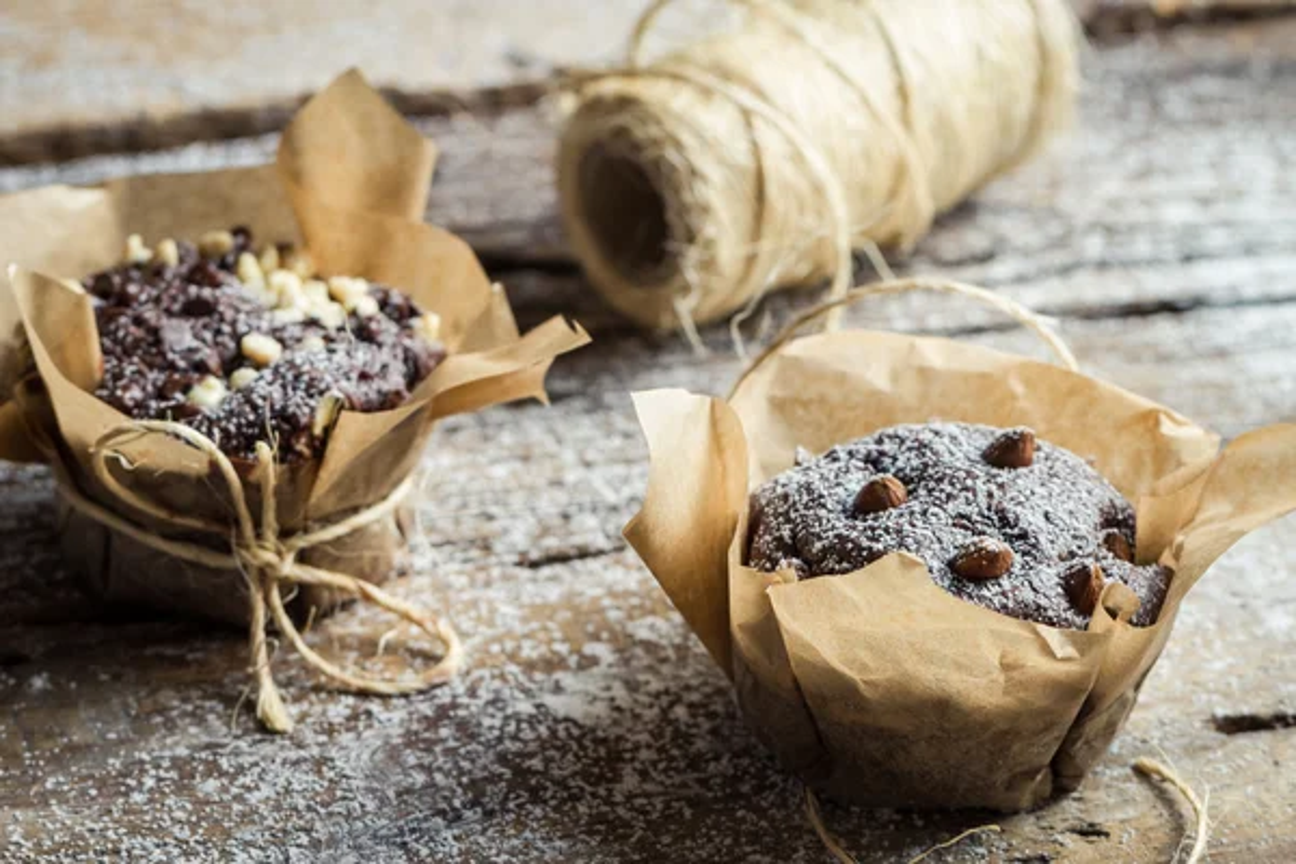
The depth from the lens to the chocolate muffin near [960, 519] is 39 cm.
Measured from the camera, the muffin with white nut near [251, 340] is 42 cm away.
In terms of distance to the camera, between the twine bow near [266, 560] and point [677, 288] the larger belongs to point [677, 288].
